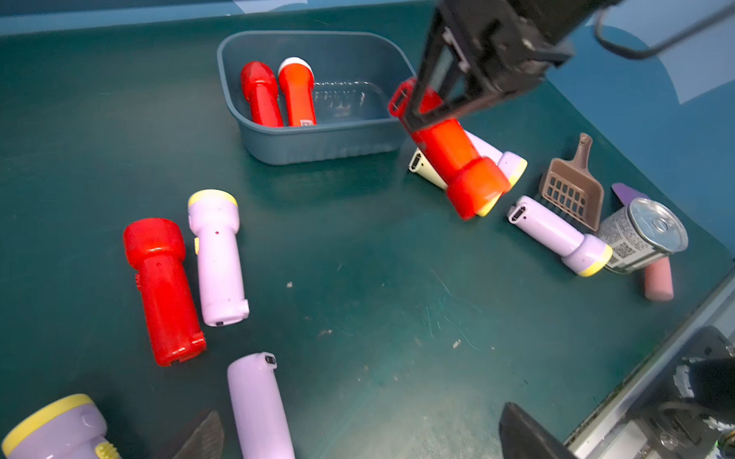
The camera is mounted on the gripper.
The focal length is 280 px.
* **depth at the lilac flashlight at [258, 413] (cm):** 20
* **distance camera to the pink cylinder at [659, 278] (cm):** 36
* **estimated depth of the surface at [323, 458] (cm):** 22
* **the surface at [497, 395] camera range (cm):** 28
